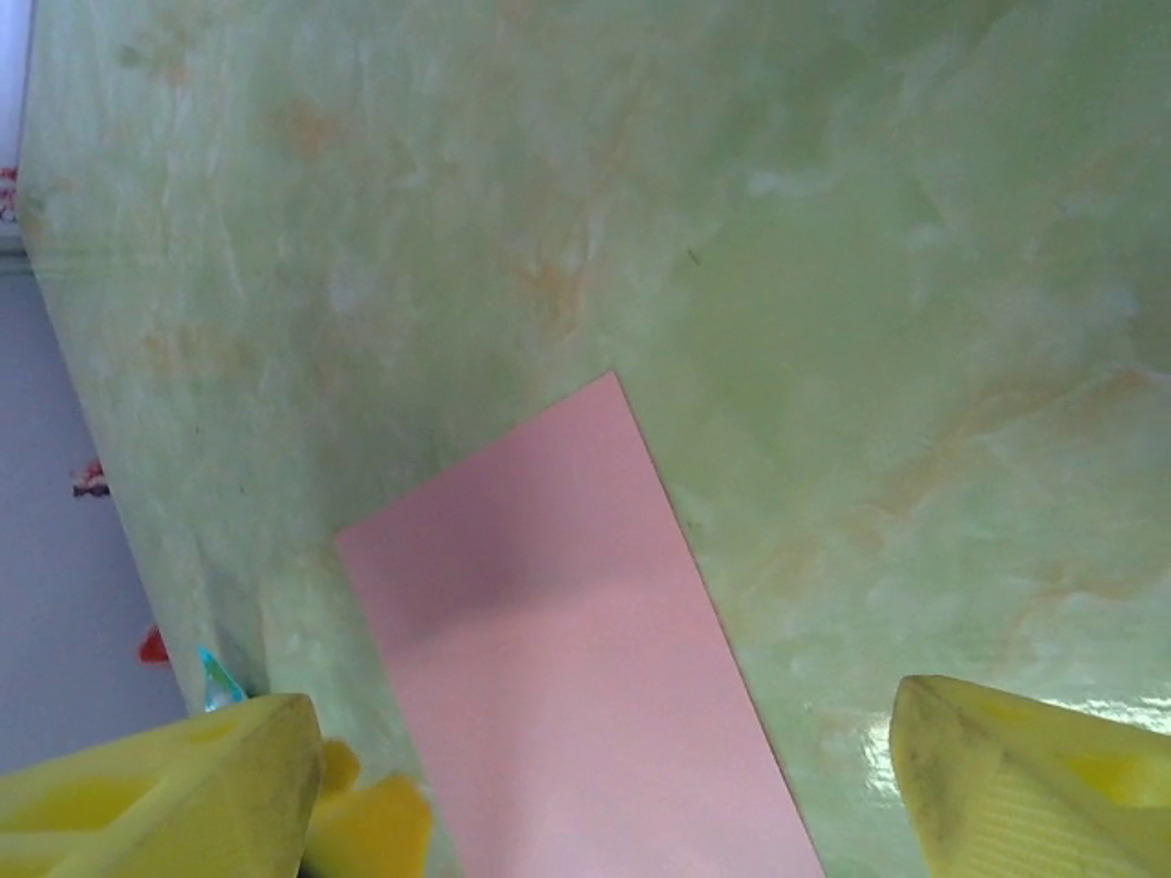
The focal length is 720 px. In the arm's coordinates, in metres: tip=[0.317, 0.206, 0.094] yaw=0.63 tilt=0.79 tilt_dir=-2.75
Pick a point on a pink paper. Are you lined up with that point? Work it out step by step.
Pink paper: pixel (568, 685)
Where the gripper would land if it went straight down: (874, 535)
Error right in the picture ≈ -0.094 m
Error up in the picture ≈ -0.078 m
Picture right, in the arm's axes = (cos(yaw), sin(yaw)) = (cos(0.63), sin(0.63)) = (0.808, 0.589)
Picture up, in the arm's axes = (-sin(yaw), cos(yaw)) = (-0.589, 0.808)
Move = error right × picture right + error up × picture up = -0.094 × (0.808, 0.589) + (-0.078) × (-0.589, 0.808) = (-0.030, -0.118) m
New position = tip + move = (0.317, 0.206) + (-0.030, -0.118) = (0.287, 0.088) m
Distance to move = √((-0.030)² + (-0.118)²) = 0.122 m
Lined up (within 0.02 m)? 0.122 ≥ 0.02, so no
